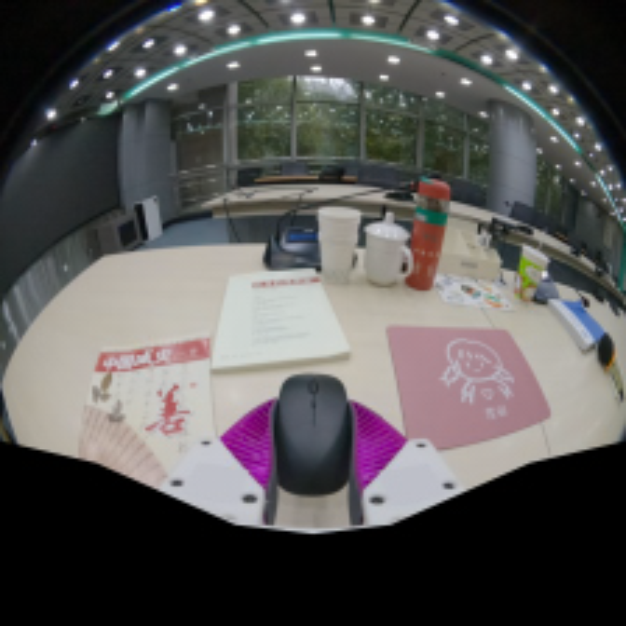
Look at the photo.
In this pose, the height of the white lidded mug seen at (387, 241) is 117 millimeters.
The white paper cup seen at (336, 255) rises 93 millimeters from the table.
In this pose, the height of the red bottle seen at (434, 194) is 214 millimeters.
